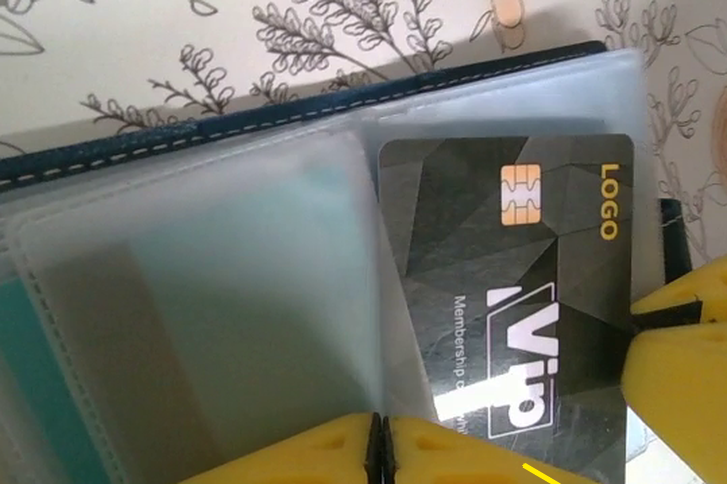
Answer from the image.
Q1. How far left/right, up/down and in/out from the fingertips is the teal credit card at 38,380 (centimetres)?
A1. 5.1 cm left, 2.1 cm up and 1.0 cm back

